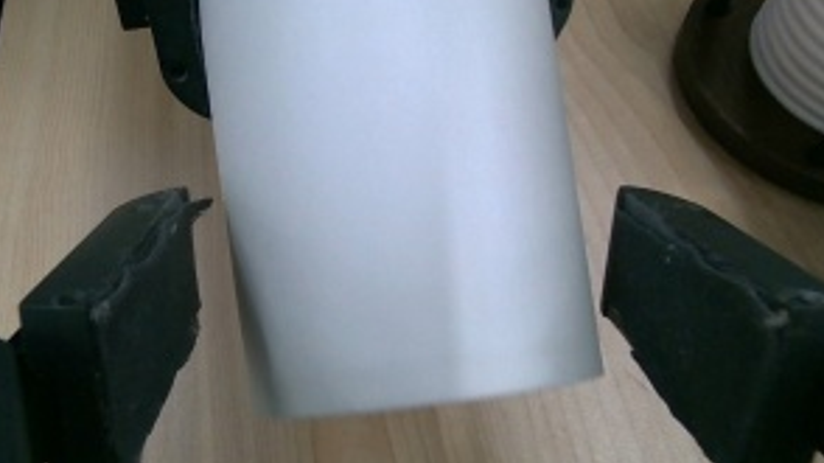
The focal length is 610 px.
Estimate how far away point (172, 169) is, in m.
0.22
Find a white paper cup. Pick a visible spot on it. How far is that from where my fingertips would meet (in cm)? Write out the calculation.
Where the fingertips would meet: at (399, 228), depth ≈ 11.2 cm
White paper cup: at (390, 130), depth ≈ 8.7 cm
Forward = object depth - fingertip depth = 8.7 - 11.2 = -2.5 cm
Right of the fingertips ≈ -0.3 cm
Down from the fingertips ≈ -1.5 cm
Total distance = √(forward² + right² + down²) = √((-2.5)² + (-0.3)² + (-1.5)²) = 2.9 cm
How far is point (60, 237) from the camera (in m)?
0.21
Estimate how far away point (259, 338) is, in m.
0.10
